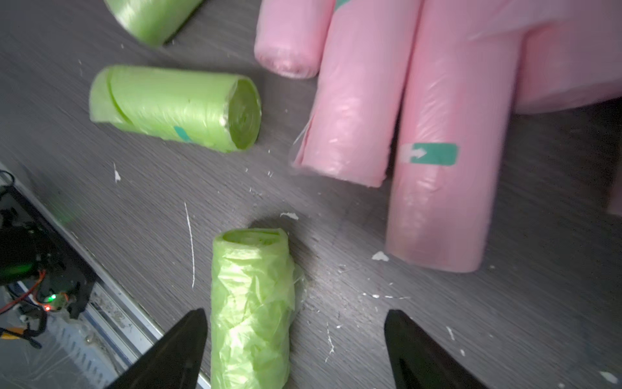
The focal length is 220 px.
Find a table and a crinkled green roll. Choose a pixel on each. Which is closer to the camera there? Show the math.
Table: at (151, 201), depth ≈ 22.6 cm
Crinkled green roll: at (250, 303), depth ≈ 14.2 cm
Comparison: 14.2 < 22.6
Closer to the camera: crinkled green roll
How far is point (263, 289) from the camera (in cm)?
14.3
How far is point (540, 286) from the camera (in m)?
0.13
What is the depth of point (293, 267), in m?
0.16
